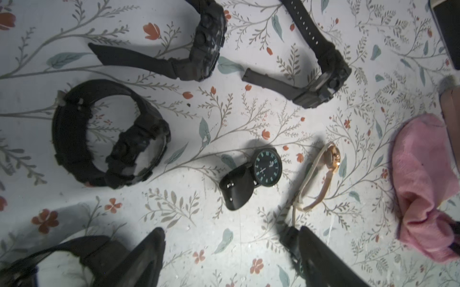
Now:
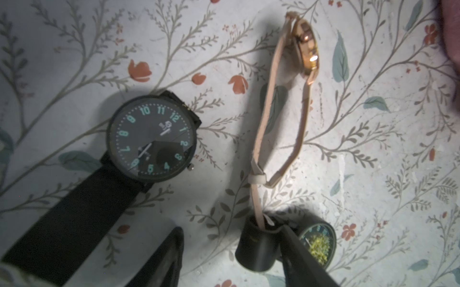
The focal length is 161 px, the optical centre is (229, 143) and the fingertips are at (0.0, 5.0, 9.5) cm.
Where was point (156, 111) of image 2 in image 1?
[270, 155]
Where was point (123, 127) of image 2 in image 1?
[259, 157]
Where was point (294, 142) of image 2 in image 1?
[316, 196]
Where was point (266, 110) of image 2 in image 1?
[309, 175]
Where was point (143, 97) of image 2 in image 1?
[266, 147]
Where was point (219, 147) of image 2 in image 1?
[283, 182]
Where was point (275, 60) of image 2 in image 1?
[319, 156]
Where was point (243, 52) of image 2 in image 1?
[306, 145]
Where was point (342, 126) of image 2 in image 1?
[337, 199]
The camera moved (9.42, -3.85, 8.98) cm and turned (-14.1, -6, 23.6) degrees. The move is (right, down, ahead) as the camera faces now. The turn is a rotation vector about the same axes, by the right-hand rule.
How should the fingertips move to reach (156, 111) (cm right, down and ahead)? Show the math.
Same point in image 1: (270, 155)
Lens distortion: small
Corrected for the turn = (270, 155) rotated by (14.1, 6, -23.6) degrees = (283, 94)
Parallax in x = 283 - 156 = 127 px
Pixels from centre = 283 - 229 = 54 px
Depth = (focal length * move right - pixels from centre * move ahead) / parallax = (161 * 9.42 - 54 * 8.98) / 127 = (1516.62 - 484.92) / 127 = 1031.7 / 127 = 8.1 cm
Right of the camera = (x - centre x) * depth / focal length = (156 - 229) * 8.1 / 161 = -3.7 cm
Down from the camera = (y - centre y) * depth / focal length = (111 - 143) * 8.1 / 161 = -1.6 cm
From the fingertips = (right, down, depth) - fingertips = (-3.7, -1.6, 8.1) - (0.0, 5.0, 9.5) = (-3.7, -6.6, -1.4) cm
Between the fingers? no
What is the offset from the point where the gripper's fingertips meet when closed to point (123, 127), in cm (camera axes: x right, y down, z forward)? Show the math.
Same point in image 1: (259, 157)
Lens distortion: small
Corrected for the turn = (259, 157) rotated by (14.1, 6, -23.6) degrees = (272, 101)
Parallax in x = 272 - 123 = 149 px
Pixels from centre = 272 - 229 = 43 px
Depth = (focal length * move right - pixels from centre * move ahead) / parallax = (161 * 9.42 - 43 * 8.98) / 149 = (1516.62 - 386.14) / 149 = 1130.48 / 149 = 7.6 cm
Right of the camera = (x - centre x) * depth / focal length = (123 - 229) * 7.6 / 161 = -5.0 cm
Down from the camera = (y - centre y) * depth / focal length = (127 - 143) * 7.6 / 161 = -0.8 cm
From the fingertips = (right, down, depth) - fingertips = (-5.0, -0.8, 7.6) - (0.0, 5.0, 9.5) = (-5.0, -5.8, -1.9) cm
Between the fingers? no
